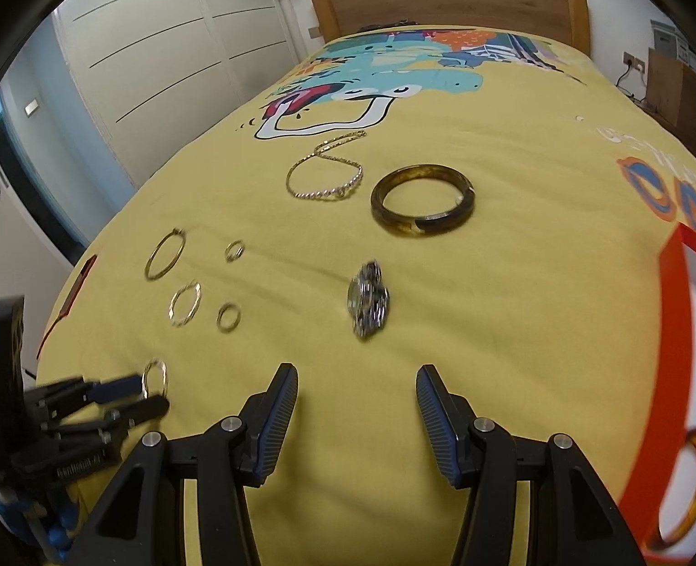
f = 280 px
Guess how far the point at [193, 448] is from the lens.
Answer:
6.5 cm, roughly.
How far is the watch at [369, 300] from where the picture was taken?
Answer:
I'd say 15.6 cm.
So how far away from us is the point at [558, 444] in this picture?
Answer:
About 5.6 cm.
Is the point at [496, 330] at less than 5.9 cm from the camera? Reply YES or NO.
Answer:
NO
Can you measure the point at [286, 366] to the watch at [369, 300]?
Answer:
The distance is about 6.2 cm.
Which object lies further away from the lens, the point at [416, 352] or the point at [523, 482]?
Answer:
the point at [416, 352]
For this image, determine the depth of the point at [286, 366].
Answer:
The camera is 11.4 cm from the point at [286, 366].
Please tell me the depth of the point at [498, 301] as seen from the camera.
Answer:
13.5 cm or so.
